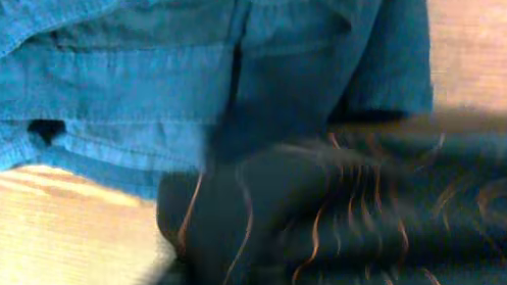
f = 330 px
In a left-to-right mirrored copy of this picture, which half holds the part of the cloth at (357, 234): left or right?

Left

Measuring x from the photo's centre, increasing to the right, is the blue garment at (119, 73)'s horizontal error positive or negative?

Negative

